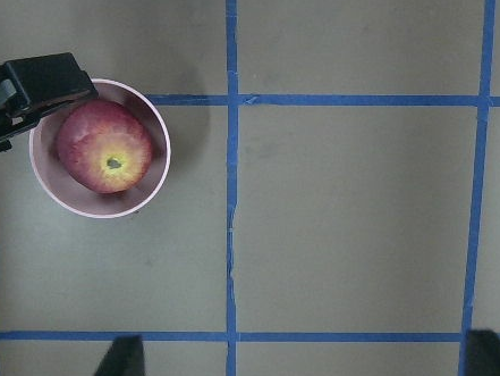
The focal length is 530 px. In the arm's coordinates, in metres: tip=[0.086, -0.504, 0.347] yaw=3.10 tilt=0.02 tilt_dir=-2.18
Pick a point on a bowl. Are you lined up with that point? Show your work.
Bowl: pixel (90, 203)
Going straight down, the gripper lands at: (274, 182)
Error right in the image ≈ -0.167 m
Error up in the image ≈ -0.010 m
Image right, in the arm's axes = (cos(yaw), sin(yaw)) = (cos(3.10), sin(3.10)) = (-0.999, 0.042)
Image up, in the arm's axes = (-sin(yaw), cos(yaw)) = (-0.042, -0.999)
Move = error right × image right + error up × image up = -0.167 × (-0.999, 0.042) + (-0.010) × (-0.042, -0.999) = (0.167, 0.003) m
Target = tip + move = (0.086, -0.504) + (0.167, 0.003) = (0.253, -0.501) m
Distance to move = √(0.167² + 0.003²) = 0.167 m
Lined up (within 0.02 m)? 0.167 ≥ 0.02, so no
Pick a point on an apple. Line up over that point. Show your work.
Apple: pixel (102, 142)
Going straight down, the gripper lands at: (274, 182)
Error right in the image ≈ -0.145 m
Error up in the image ≈ 0.046 m
Image right, in the arm's axes = (cos(yaw), sin(yaw)) = (cos(3.10), sin(3.10)) = (-0.999, 0.042)
Image up, in the arm's axes = (-sin(yaw), cos(yaw)) = (-0.042, -0.999)
Move = error right × image right + error up × image up = -0.145 × (-0.999, 0.042) + 0.046 × (-0.042, -0.999) = (0.143, -0.052) m
Target = tip + move = (0.086, -0.504) + (0.143, -0.052) = (0.229, -0.556) m
Distance to move = √(0.143² + (-0.052)²) = 0.152 m
Lined up before the move (within 0.02 m)? 0.152 ≥ 0.02, so no
